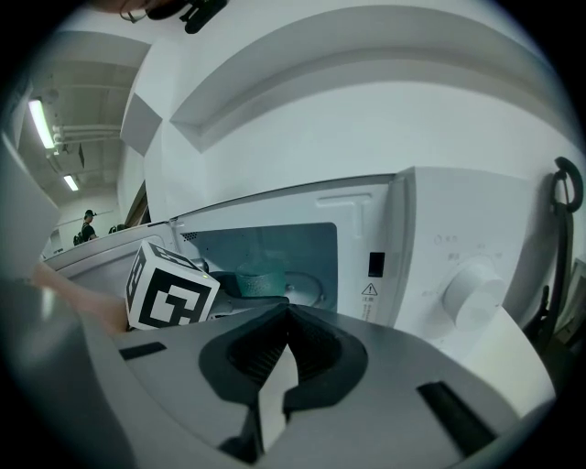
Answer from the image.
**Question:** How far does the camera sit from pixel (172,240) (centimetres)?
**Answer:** Depth: 21.7 cm.

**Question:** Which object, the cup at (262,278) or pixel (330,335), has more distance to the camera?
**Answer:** The cup at (262,278) is deeper.

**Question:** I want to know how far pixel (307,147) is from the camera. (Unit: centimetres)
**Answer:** Pixel (307,147) sits about 36.0 cm away.

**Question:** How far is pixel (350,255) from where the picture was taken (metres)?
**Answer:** 0.105 m or so.

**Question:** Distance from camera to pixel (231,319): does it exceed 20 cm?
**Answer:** No.

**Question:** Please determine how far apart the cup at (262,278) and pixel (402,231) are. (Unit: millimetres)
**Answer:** It comes to 181 mm.

